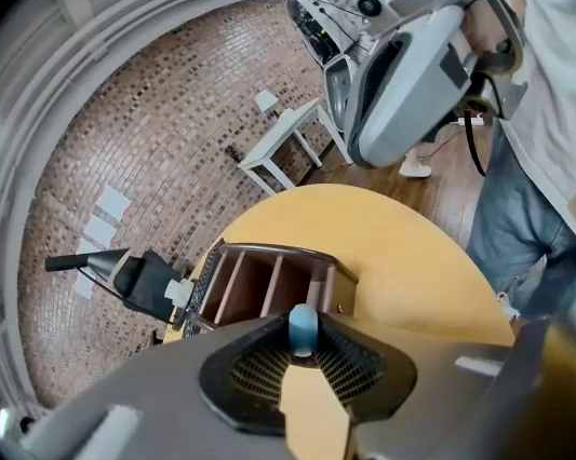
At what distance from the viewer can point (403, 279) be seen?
0.498 ft

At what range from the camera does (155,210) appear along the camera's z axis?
1282mm

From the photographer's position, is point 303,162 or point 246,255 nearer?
point 246,255

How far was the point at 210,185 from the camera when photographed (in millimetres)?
1510

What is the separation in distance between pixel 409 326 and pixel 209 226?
1.732 meters

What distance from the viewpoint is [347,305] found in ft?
0.539

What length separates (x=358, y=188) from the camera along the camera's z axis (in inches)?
11.07

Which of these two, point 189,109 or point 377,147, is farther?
point 189,109

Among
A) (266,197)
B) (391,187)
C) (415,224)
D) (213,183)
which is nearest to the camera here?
(415,224)

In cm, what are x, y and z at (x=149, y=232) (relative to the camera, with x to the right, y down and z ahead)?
(-129.2, 1.5, 128.7)

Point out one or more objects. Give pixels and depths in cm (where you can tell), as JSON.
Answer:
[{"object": "organizer", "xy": [269, 281]}, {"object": "knife", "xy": [303, 327], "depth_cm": 9.9}]

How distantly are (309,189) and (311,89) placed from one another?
230.6 centimetres

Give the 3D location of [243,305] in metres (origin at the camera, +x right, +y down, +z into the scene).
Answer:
(-0.055, 0.091, 0.186)

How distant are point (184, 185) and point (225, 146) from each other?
548 mm

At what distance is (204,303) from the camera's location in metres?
0.190

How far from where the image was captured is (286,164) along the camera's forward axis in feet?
6.196

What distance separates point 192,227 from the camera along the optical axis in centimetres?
149.8

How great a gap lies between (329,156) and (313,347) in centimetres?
233.5
